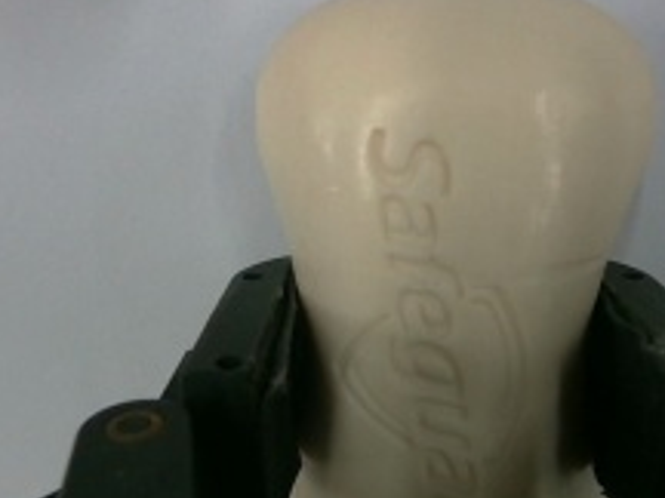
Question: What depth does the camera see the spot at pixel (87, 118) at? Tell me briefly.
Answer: The depth is 115 mm.

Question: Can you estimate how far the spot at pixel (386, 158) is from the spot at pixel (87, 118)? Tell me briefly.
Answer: Somewhere around 64 mm.

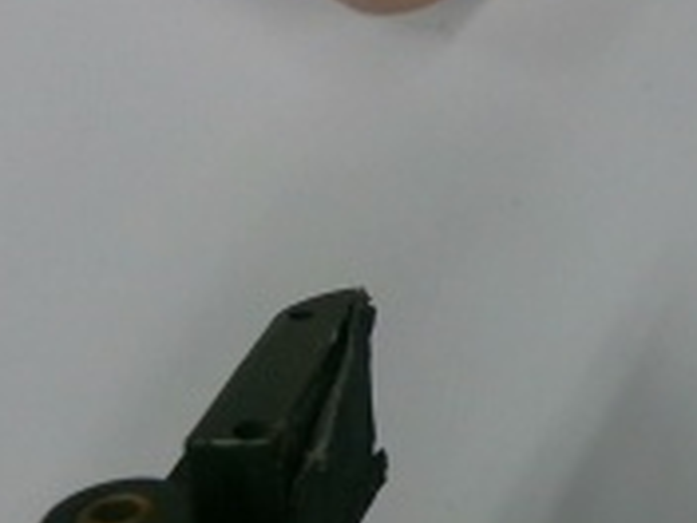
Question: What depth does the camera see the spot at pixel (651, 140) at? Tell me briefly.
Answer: The depth is 170 mm.

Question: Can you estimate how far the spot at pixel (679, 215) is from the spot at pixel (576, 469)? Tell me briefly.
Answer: Somewhere around 54 mm.

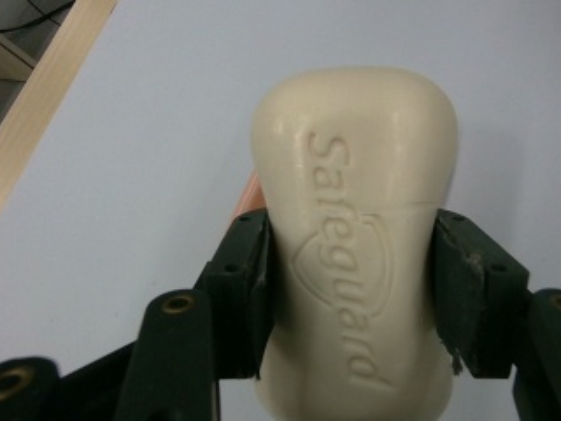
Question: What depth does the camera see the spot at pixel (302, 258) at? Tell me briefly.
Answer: The depth is 84 mm.

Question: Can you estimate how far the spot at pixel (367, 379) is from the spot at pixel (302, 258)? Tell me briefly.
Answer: Somewhere around 30 mm.

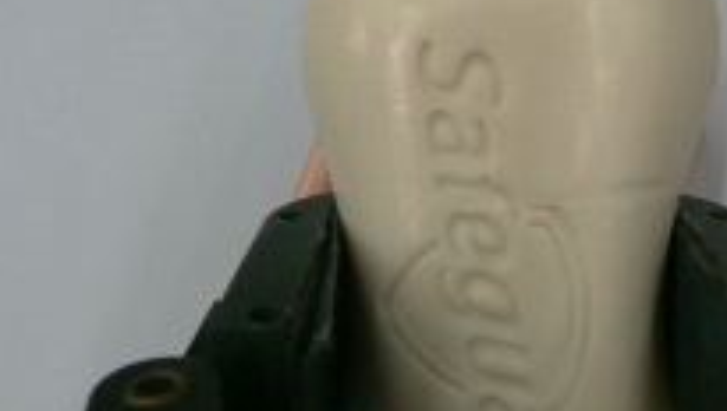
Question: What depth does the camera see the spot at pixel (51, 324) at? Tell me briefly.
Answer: The depth is 253 mm.

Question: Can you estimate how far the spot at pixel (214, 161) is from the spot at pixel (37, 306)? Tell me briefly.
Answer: Somewhere around 74 mm.

